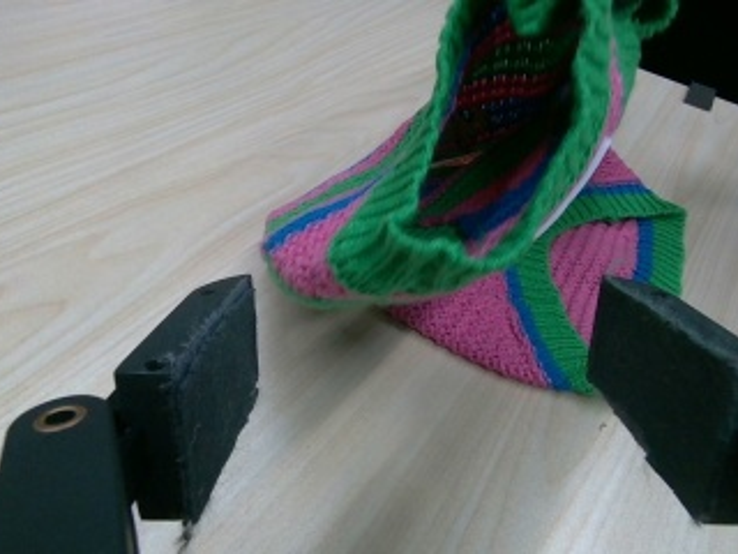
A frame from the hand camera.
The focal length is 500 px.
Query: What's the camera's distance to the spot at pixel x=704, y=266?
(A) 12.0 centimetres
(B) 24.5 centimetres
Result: B
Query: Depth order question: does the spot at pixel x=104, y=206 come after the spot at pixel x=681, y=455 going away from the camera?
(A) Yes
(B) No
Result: A
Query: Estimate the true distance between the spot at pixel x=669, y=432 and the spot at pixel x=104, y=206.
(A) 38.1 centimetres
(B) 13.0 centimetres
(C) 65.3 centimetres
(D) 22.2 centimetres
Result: D
